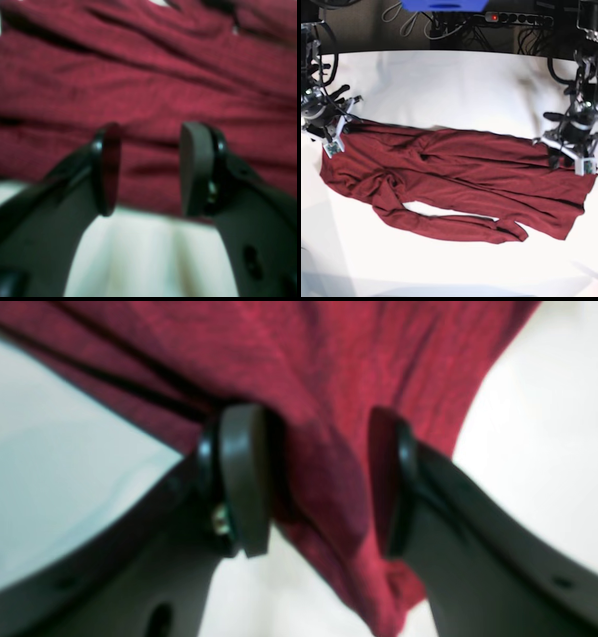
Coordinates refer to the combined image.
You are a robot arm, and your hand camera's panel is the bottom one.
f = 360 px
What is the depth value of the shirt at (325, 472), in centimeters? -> 10.8 cm
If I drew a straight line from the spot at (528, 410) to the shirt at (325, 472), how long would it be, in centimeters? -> 10.3 cm
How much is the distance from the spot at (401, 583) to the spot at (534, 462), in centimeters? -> 8.3 cm
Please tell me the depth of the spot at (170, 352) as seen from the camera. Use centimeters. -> 10.6 cm
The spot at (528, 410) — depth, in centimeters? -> 14.9 cm
